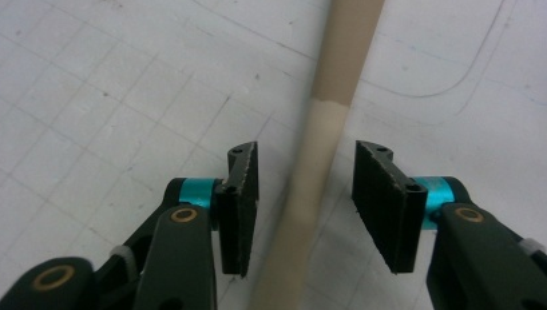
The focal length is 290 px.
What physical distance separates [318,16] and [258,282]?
0.112 meters

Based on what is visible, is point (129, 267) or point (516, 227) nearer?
point (129, 267)

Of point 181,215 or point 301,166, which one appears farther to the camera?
point 301,166

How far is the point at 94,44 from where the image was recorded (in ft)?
0.424

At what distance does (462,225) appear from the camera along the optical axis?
6.2cm

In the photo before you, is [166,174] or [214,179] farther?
[166,174]

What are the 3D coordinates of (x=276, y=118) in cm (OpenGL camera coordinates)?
(0.1, 1.5, -11.7)

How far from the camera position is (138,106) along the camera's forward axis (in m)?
0.121

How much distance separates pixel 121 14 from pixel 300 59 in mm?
85

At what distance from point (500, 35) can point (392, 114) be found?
0.062 metres

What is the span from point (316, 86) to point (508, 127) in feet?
0.254

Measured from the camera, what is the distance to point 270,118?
0.117 m

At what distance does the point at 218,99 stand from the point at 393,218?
81 mm

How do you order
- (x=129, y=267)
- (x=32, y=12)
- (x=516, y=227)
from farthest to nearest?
1. (x=32, y=12)
2. (x=516, y=227)
3. (x=129, y=267)

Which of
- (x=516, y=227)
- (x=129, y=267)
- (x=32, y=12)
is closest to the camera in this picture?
(x=129, y=267)

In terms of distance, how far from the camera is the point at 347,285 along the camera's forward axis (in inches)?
3.95

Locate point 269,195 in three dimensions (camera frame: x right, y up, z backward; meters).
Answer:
(-0.001, -0.015, -0.109)

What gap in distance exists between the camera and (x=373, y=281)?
0.100 m

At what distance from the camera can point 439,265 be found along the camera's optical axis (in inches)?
2.61

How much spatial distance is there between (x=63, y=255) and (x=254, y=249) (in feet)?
0.230

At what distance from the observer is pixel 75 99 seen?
0.122 meters

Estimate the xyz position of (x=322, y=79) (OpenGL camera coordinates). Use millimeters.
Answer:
(19, 29, -110)

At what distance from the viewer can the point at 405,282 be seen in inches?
3.93
